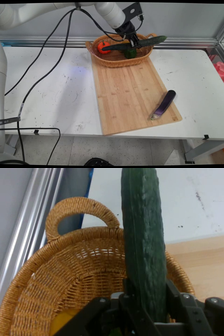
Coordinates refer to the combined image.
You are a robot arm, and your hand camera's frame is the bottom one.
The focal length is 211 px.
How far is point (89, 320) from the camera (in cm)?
11.1
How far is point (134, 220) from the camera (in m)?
0.15
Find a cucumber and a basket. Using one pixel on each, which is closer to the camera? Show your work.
Cucumber: pixel (144, 245), depth: about 15.1 cm
Basket: pixel (80, 207), depth: about 27.3 cm
Comparison: 15.1 < 27.3
Closer to the camera: cucumber
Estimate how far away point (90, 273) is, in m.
0.35
